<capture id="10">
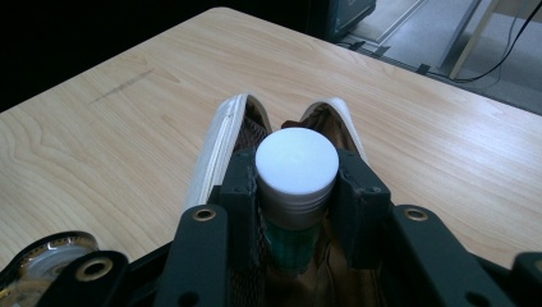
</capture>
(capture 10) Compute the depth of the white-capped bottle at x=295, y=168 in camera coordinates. roughly 3.4 inches
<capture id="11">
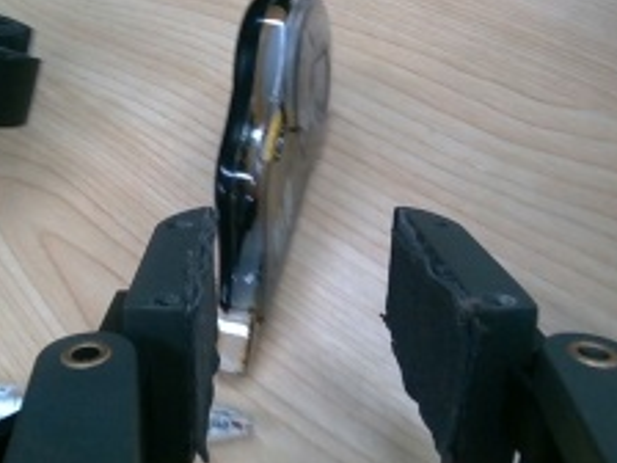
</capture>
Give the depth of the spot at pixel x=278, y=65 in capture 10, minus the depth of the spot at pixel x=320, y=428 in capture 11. 9.4 inches
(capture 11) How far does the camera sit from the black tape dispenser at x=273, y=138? roughly 5.2 inches
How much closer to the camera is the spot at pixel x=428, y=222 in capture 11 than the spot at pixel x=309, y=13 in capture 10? 47.6 inches
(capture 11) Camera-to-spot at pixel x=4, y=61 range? roughly 6.7 inches
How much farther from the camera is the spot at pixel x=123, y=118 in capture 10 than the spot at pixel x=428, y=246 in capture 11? 8.9 inches
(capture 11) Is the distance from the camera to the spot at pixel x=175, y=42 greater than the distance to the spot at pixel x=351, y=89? yes
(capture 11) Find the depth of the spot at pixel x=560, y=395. roughly 2.6 inches
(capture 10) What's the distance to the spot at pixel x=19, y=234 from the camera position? roughly 9.0 inches
